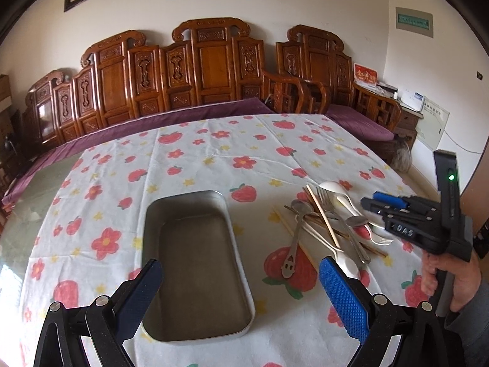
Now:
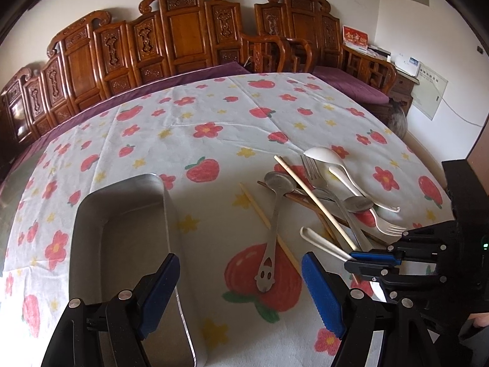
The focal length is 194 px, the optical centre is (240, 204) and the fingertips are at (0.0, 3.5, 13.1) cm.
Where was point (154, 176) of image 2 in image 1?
[216, 193]
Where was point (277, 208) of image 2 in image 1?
[299, 224]
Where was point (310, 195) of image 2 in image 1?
[322, 215]
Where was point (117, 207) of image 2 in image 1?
[175, 214]
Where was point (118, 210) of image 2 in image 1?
[174, 216]
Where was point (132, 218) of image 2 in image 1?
[188, 223]
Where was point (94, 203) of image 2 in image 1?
[158, 208]
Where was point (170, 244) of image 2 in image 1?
[235, 243]
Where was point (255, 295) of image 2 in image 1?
[284, 280]
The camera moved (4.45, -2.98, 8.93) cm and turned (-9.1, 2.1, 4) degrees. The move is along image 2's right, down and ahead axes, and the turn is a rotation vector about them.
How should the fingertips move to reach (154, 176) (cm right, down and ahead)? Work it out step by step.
Match in image 1: (216, 193)
Lens distortion: too large to triangulate
Estimated depth ≈ 19.7 cm
Right of the camera ≈ -9.6 cm
Down from the camera ≈ -3.2 cm
Offset = (right, down, depth) - fingertips = (-9.6, -3.2, 19.7) - (0.0, 3.5, 13.1) = (-9.6, -6.7, 6.6) cm
Between the fingers? no
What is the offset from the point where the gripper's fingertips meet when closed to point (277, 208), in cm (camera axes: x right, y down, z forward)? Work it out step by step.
Match in image 1: (299, 224)
Lens distortion: small
Without the rotation = (299, 224) rotated by (9.1, -2.1, -4) degrees = (291, 189)
Parallax in y = 189 - 208 = -19 px
Pixels from centre = 189 - 204 = -15 px
Depth = (focal length × move down - pixels from centre × move ahead) / parallax = (194 × (-2.98) - (-15) × 8.93) / (-19) = (-578.12 - (-133.95)) / (-19) = -444.17 / (-19) = 23.4 cm
Right of the camera = (x - centre x) × depth / focal length = (277 - 240) × 23.4 / 194 = 4.5 cm
Down from the camera = (y - centre y) × depth / focal length = (208 - 204) × 23.4 / 194 = 0.5 cm
Offset = (right, down, depth) - fingertips = (4.5, 0.5, 23.4) - (0.0, 3.5, 13.1) = (4.5, -3.0, 10.3) cm
Between the fingers? no
